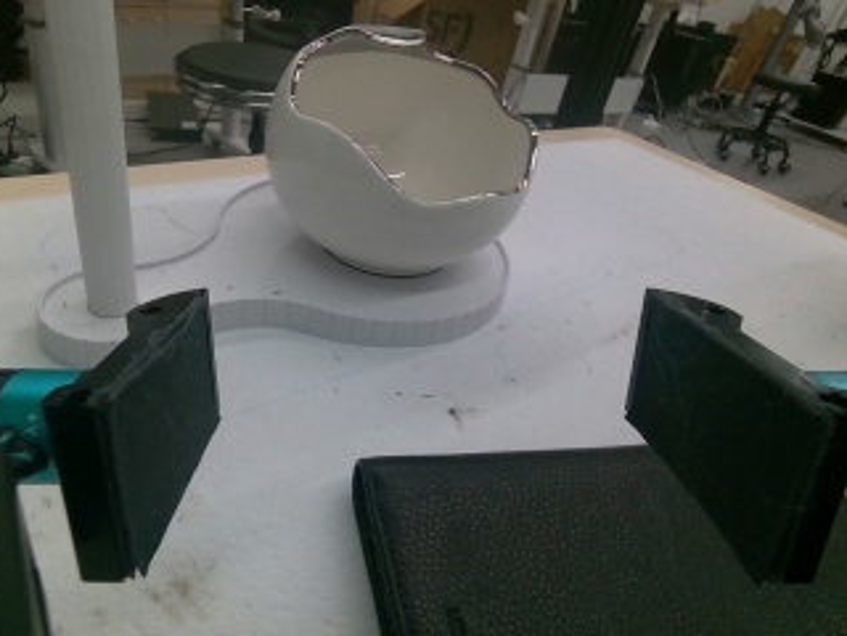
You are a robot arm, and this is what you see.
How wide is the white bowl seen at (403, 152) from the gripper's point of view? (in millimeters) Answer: Looks like 122 millimeters.
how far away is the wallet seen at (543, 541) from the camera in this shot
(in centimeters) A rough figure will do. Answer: Around 18 centimeters.
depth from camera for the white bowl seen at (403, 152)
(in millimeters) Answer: 346 millimeters or so.
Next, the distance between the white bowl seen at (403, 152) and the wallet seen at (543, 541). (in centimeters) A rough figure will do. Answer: They're about 24 centimeters apart.
